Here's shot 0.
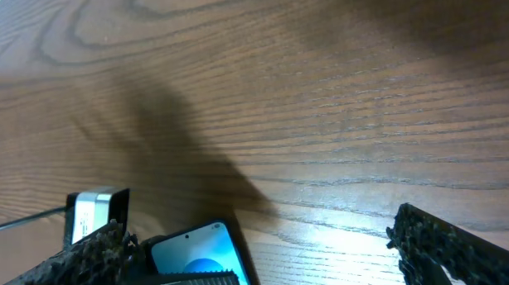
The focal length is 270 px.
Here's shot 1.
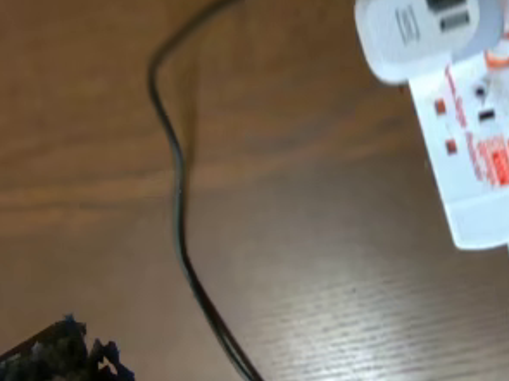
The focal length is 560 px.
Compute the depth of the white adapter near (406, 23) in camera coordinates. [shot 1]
251 mm
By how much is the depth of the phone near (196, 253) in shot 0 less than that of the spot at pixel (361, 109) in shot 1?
80 mm
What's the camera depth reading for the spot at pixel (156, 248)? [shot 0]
242 mm
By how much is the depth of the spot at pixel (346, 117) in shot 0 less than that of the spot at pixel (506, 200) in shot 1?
92 mm
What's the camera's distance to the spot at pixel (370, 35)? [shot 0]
178 mm
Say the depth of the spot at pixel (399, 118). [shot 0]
177 mm
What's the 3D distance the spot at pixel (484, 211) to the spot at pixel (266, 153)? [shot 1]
133 mm
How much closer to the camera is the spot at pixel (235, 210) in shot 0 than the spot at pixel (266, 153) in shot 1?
99 mm
